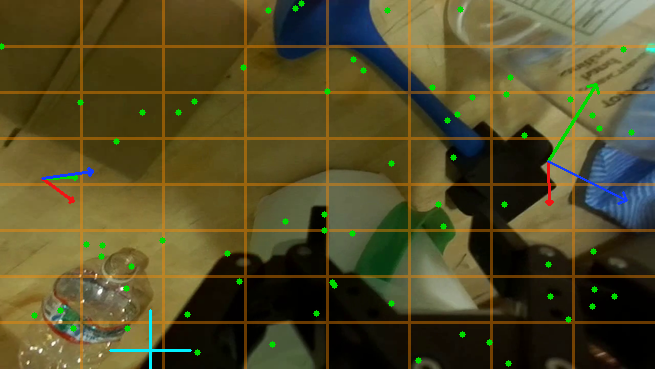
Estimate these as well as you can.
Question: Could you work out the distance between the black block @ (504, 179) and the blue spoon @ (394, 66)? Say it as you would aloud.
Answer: Fourteen centimetres.

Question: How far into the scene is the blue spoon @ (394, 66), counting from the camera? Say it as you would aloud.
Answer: Twenty-eight centimetres.

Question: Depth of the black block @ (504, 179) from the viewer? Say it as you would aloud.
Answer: Thirty-three centimetres.

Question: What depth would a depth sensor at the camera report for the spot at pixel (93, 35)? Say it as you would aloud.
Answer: Twenty-four centimetres.

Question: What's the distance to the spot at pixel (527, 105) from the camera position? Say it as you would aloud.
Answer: Thirty-four centimetres.

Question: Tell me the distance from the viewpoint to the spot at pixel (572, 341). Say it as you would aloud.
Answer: Eight centimetres.

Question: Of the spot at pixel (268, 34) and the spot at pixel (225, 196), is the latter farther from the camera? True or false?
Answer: True.

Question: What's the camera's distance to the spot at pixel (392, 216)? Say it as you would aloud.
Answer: Twenty-six centimetres.

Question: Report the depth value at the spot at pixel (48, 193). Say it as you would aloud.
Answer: Thirty-one centimetres.

